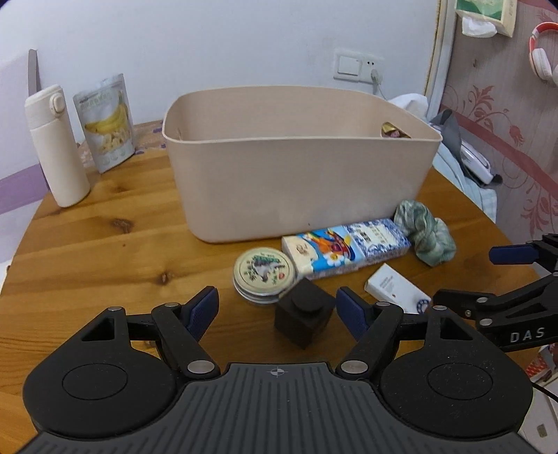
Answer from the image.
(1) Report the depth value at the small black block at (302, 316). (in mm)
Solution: 168 mm
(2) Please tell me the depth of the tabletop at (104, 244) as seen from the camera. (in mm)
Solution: 255 mm
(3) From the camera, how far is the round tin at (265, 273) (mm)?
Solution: 217 mm
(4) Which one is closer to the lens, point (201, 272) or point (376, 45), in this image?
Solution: Point (201, 272)
